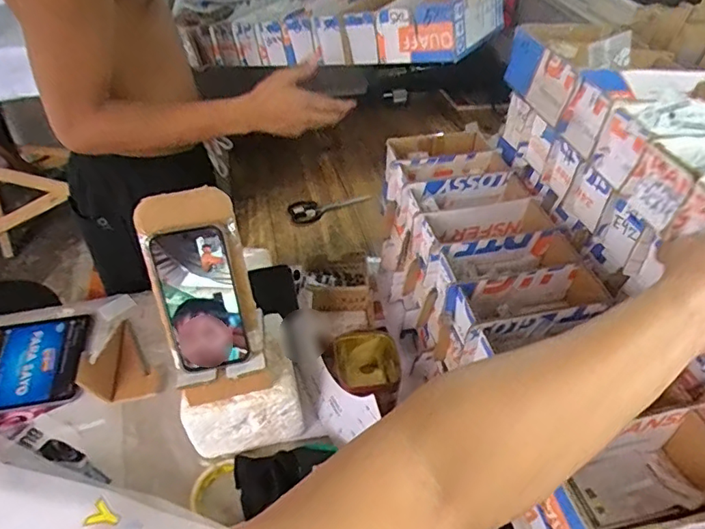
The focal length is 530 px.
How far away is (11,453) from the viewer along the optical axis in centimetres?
71.9

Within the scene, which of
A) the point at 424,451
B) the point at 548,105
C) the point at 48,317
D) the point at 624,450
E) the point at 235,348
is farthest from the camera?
the point at 48,317

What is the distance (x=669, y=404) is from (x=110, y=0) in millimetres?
772

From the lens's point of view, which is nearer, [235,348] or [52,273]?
[235,348]

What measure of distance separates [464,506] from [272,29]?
2.728ft

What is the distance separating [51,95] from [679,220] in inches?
28.54

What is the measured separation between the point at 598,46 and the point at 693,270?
401 millimetres

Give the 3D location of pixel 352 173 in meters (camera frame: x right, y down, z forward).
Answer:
(-0.001, -0.240, 1.404)

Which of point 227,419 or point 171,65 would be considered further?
point 171,65

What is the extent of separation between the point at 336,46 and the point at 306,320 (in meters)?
0.439

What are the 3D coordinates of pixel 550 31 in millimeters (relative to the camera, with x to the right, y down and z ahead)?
(266, -311, 708)

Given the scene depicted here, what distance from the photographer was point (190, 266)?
564 mm

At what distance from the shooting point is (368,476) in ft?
0.874

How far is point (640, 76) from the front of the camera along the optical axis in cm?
58.8

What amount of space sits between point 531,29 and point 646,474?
0.545 m

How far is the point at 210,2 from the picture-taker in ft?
6.038

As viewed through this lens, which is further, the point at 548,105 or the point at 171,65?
the point at 171,65

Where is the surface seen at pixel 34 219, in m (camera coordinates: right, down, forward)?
(-1.450, -0.207, 2.411)

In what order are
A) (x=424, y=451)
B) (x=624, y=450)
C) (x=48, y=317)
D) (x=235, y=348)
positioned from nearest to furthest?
(x=424, y=451) < (x=624, y=450) < (x=235, y=348) < (x=48, y=317)

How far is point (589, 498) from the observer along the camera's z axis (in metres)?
0.478

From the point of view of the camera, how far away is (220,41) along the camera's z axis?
3.266 feet

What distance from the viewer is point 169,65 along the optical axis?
2.800 feet

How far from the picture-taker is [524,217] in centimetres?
74.7
